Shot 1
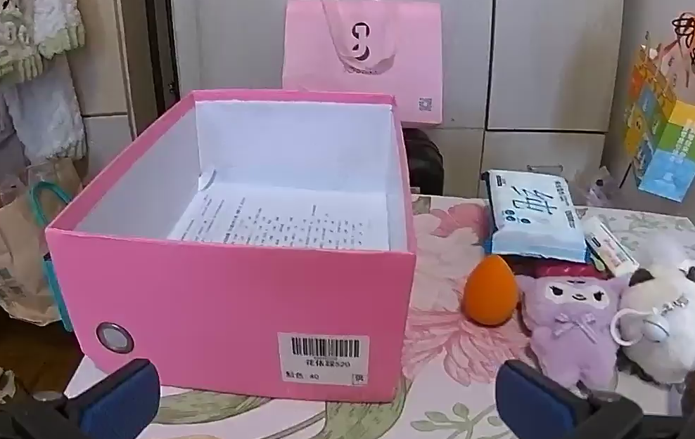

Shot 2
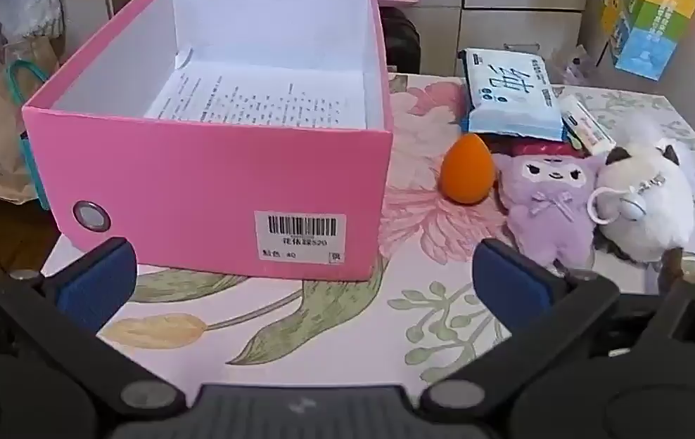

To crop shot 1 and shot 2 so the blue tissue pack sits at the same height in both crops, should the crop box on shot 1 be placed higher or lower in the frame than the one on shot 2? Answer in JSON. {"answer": "lower"}
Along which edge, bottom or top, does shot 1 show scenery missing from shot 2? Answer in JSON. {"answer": "top"}
